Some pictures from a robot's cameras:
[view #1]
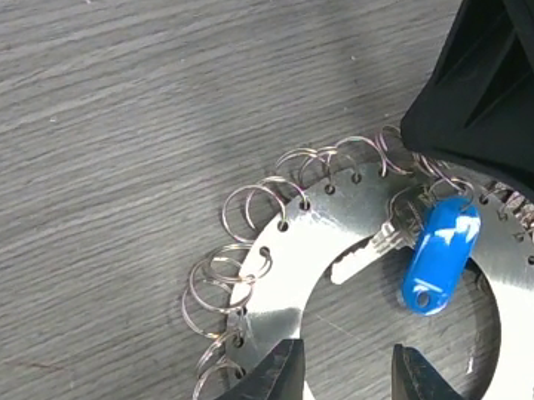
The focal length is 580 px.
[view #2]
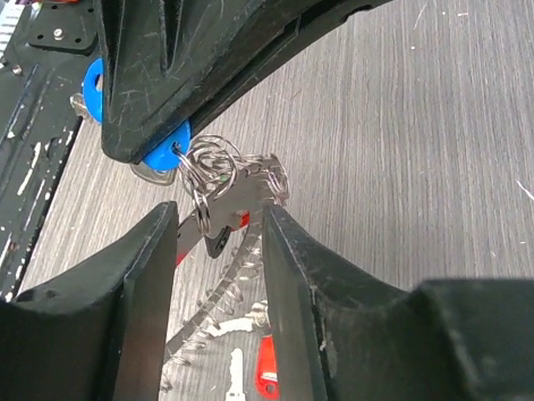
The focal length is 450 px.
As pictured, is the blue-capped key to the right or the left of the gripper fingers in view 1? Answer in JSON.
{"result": "right"}
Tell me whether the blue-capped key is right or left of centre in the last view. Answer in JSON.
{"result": "left"}
